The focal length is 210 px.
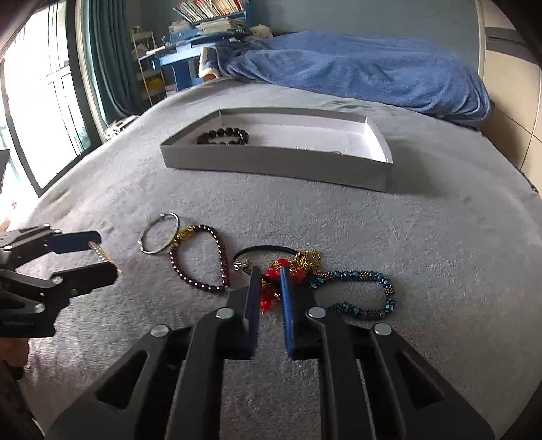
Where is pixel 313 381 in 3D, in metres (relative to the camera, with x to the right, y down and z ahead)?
(0.024, 0.091, 0.091)

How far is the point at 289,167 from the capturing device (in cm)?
22.3

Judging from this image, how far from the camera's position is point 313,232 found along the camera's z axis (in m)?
0.176

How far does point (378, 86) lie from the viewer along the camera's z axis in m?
0.630

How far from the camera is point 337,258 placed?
156 millimetres

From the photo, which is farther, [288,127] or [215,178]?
[288,127]

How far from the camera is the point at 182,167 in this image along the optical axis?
0.261 m

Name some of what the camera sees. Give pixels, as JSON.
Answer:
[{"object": "blue bead bracelet", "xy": [373, 275]}, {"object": "window", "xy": [39, 101]}, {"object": "blue desk", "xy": [182, 63]}]

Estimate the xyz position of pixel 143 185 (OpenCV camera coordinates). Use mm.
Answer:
(-176, -49, 249)

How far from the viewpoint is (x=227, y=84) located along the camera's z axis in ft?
2.538

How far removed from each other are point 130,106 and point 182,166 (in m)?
1.985

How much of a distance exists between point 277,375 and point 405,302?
10.1 centimetres

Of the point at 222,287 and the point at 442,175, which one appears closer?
the point at 222,287

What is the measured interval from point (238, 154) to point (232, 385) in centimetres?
21.6

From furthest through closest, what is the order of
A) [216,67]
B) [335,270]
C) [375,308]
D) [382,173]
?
[216,67], [382,173], [335,270], [375,308]

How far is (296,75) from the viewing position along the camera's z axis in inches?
29.45

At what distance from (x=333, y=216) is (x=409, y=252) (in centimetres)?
7.8

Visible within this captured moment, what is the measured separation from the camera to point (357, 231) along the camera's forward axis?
0.174 meters
